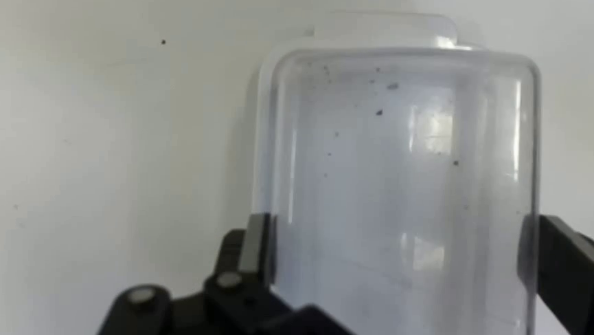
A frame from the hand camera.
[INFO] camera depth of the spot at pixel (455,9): 0.223 meters
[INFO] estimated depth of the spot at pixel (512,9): 0.222 meters
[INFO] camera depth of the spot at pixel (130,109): 0.234 meters
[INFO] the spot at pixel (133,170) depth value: 0.234 meters
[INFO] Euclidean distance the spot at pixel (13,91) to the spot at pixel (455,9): 0.205 meters
